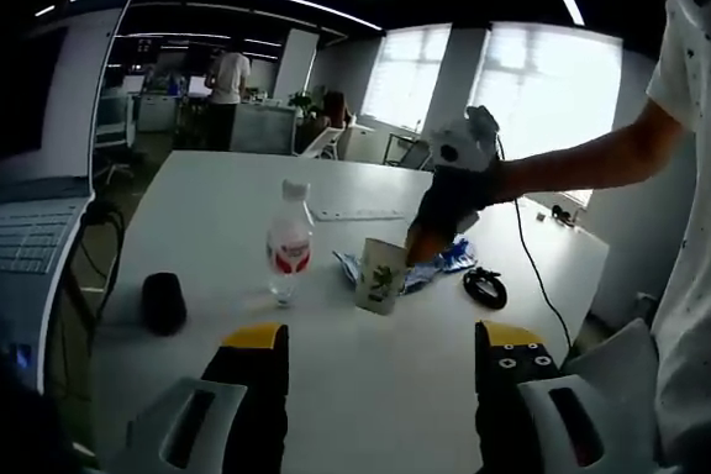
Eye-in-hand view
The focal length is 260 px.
Should I advise someone starting from the black mouse seen at <168, 294> to search to the right in the image for the paper cup seen at <382, 278>?
A. yes B. no
A.

Turning the image 90 degrees counterclockwise, in which half would the black mouse seen at <168, 294> land, top or bottom?
A. top B. bottom
B.

